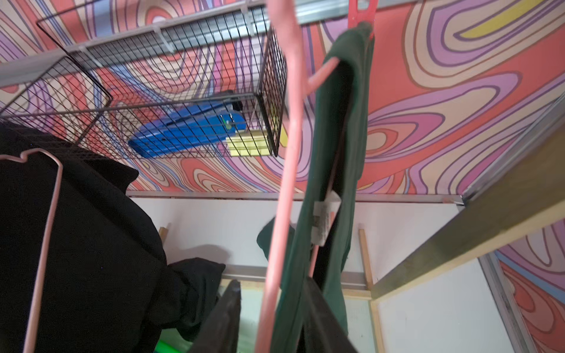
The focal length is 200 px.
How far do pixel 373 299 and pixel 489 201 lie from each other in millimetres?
369

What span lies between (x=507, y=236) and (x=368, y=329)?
0.402 m

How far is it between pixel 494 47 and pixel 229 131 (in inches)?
14.99

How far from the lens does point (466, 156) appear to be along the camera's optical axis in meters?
0.424

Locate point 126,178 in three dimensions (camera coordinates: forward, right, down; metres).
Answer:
(0.533, -0.393, 0.005)

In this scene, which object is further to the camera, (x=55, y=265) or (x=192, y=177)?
(x=192, y=177)

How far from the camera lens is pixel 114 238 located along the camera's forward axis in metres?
0.410

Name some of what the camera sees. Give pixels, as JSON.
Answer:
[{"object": "pink hanger", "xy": [287, 171]}, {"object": "red clothespin", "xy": [362, 15]}]

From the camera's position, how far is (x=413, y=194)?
536 mm

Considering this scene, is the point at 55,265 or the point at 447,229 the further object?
the point at 55,265

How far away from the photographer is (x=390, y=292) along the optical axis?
0.291 metres

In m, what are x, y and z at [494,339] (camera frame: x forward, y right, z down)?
(0.359, 0.404, 0.277)

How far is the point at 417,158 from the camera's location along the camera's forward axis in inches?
17.62

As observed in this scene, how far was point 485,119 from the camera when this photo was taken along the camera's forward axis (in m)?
0.355

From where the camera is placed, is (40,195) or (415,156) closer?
(40,195)

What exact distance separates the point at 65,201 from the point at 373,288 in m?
0.584

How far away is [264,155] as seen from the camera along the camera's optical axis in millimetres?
231

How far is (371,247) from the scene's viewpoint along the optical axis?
486 mm
